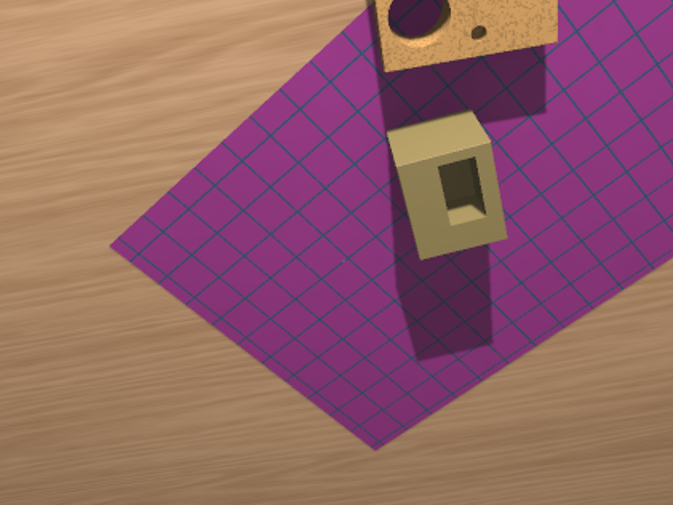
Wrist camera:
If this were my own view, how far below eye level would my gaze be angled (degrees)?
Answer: Approximately 58 deg
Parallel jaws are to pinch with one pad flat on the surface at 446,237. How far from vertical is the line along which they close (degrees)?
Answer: Approximately 0 deg
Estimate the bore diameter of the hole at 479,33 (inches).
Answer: Approximately 0.4 inches
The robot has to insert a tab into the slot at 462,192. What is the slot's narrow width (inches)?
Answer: Approximately 0.9 inches
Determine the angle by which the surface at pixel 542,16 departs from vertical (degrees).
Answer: Approximately 90 deg
